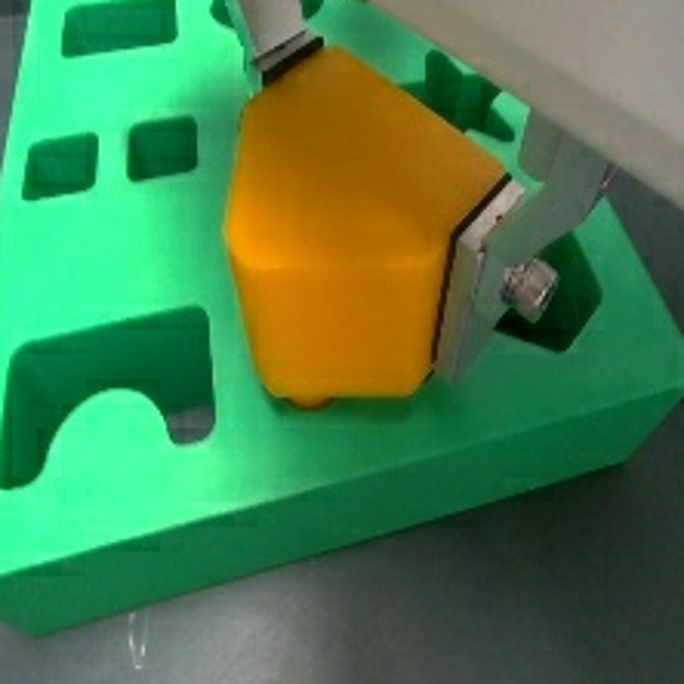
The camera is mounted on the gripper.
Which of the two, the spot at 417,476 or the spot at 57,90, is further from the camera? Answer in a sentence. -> The spot at 57,90 is the more distant one.
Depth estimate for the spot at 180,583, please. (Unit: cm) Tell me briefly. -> Depth: 16 cm.
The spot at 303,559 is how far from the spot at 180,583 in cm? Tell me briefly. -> roughly 4 cm
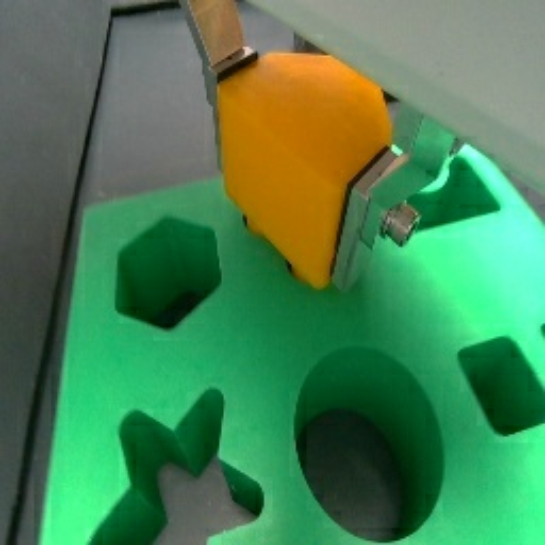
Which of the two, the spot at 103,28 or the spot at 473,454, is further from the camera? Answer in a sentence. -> The spot at 103,28 is the more distant one.
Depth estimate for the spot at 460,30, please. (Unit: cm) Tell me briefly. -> Depth: 8 cm.
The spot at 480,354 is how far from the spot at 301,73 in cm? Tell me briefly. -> roughly 14 cm
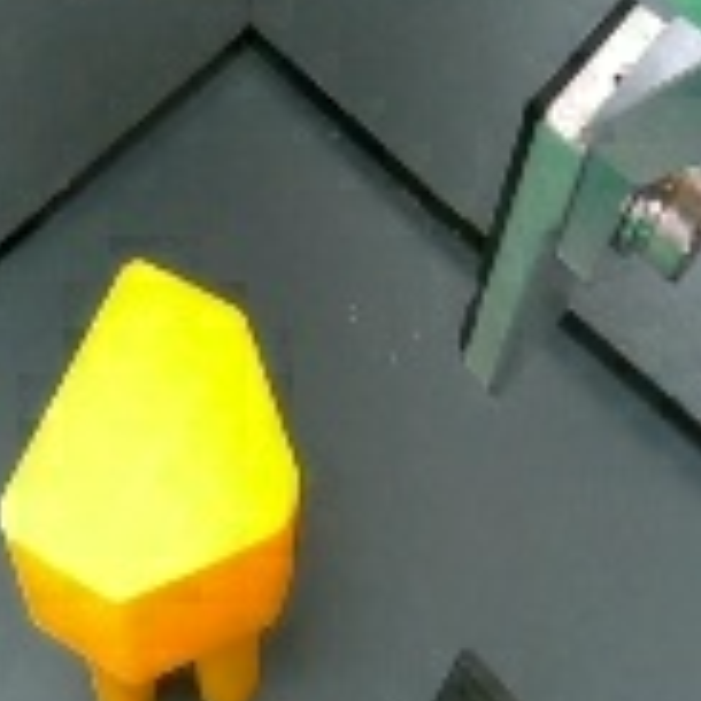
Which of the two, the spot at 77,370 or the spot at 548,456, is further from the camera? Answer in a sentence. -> The spot at 548,456 is the more distant one.
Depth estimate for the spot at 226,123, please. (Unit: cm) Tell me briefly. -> Depth: 39 cm.
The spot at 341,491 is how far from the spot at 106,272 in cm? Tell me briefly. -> roughly 11 cm
